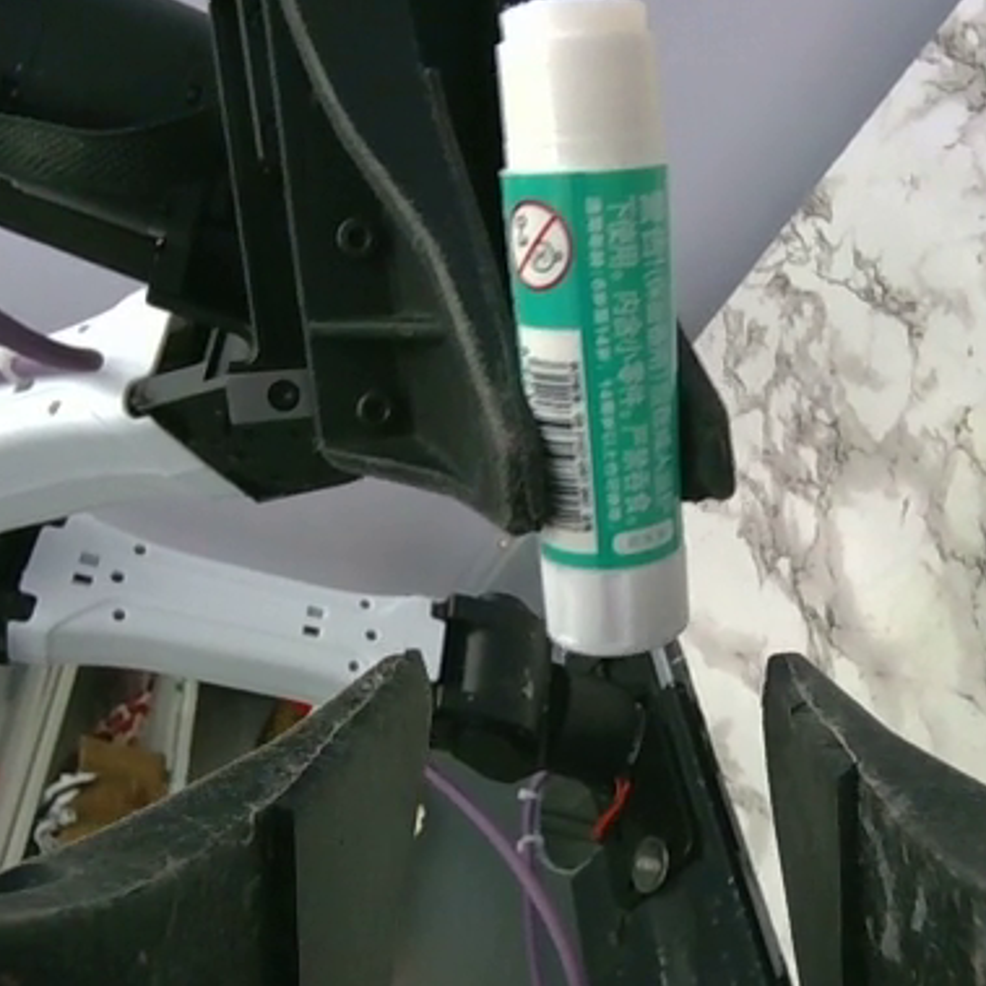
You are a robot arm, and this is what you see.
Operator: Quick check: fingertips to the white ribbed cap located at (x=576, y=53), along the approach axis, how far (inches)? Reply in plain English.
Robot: Along where the gripper points, the separation between its tips and the white ribbed cap located at (x=576, y=53) is 1 inch.
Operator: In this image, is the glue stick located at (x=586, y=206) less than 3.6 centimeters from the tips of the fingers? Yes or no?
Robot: No.
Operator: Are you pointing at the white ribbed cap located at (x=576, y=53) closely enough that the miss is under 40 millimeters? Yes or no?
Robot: No.
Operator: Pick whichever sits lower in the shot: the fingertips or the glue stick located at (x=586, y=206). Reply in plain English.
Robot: The fingertips are lower in the shot.
